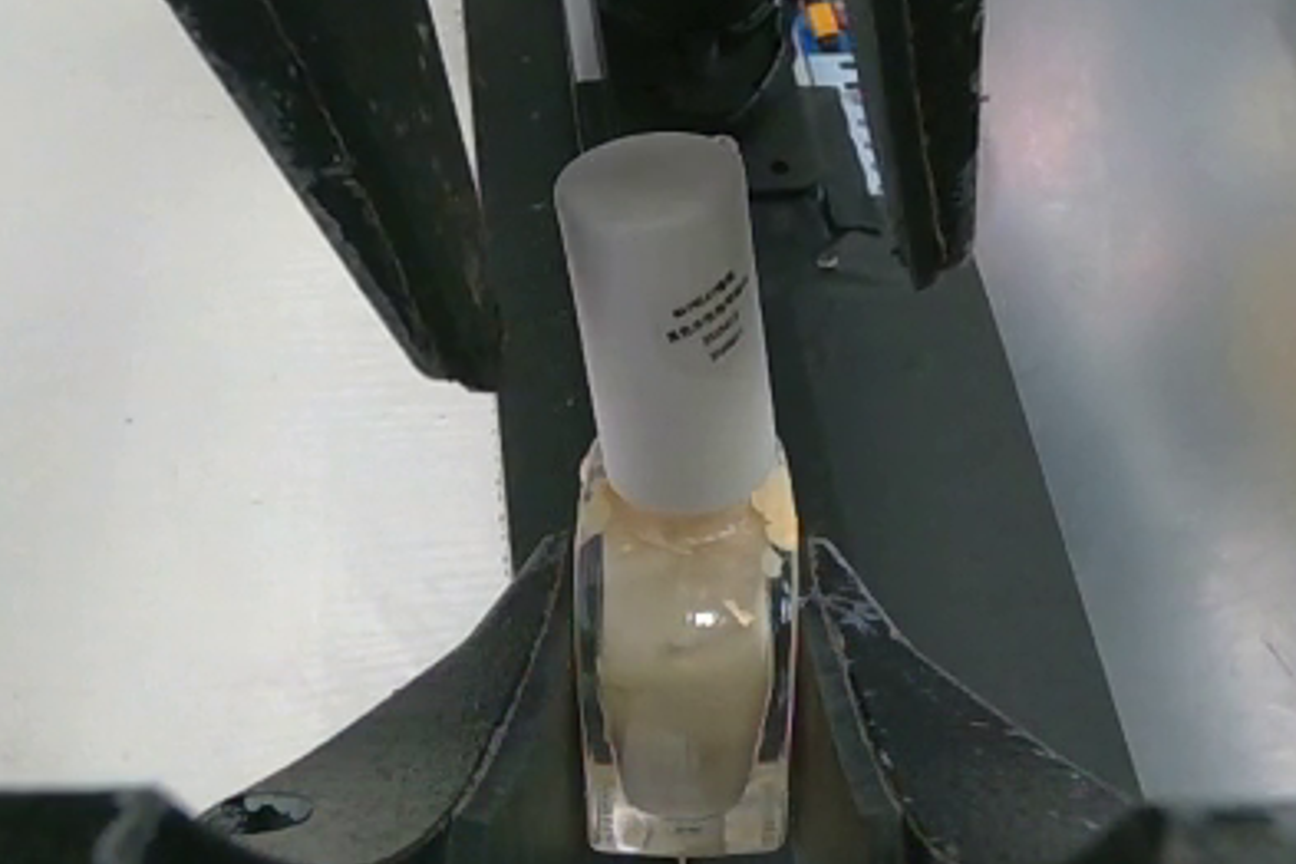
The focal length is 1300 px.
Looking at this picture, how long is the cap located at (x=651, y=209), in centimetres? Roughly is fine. around 3 centimetres
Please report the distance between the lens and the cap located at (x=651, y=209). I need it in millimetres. around 104 millimetres
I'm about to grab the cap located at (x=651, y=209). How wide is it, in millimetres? around 16 millimetres
